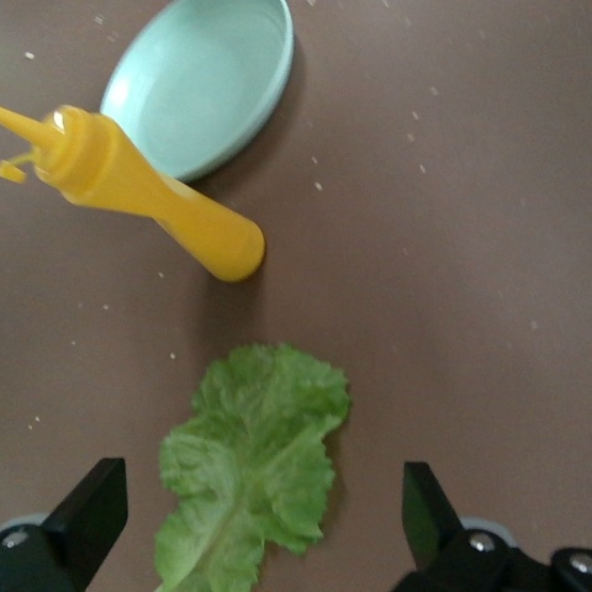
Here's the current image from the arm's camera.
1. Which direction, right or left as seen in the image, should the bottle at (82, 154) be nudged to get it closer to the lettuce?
right
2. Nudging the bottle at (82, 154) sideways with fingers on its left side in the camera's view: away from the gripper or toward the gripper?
toward the gripper
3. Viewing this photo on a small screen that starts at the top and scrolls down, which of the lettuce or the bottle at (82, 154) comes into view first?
the bottle
